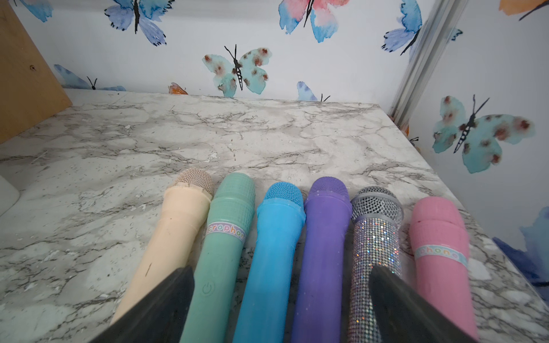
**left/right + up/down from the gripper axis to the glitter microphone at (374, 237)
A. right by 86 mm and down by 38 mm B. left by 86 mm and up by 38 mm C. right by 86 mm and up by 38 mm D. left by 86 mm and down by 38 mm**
A

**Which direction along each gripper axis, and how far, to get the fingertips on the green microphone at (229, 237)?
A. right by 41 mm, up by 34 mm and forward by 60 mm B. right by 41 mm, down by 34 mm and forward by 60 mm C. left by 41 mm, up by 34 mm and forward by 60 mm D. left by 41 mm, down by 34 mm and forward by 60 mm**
D

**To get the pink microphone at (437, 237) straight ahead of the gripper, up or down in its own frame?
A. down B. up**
A

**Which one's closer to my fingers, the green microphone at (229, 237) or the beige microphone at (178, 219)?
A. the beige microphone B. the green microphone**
B

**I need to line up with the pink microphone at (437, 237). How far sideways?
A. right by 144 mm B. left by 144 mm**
A

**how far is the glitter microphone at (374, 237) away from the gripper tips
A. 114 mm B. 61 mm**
A

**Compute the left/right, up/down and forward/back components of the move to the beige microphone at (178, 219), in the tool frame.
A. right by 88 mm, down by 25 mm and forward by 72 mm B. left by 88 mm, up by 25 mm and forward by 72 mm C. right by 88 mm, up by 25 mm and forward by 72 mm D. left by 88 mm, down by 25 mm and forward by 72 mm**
D

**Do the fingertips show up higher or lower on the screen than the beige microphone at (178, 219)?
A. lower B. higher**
A

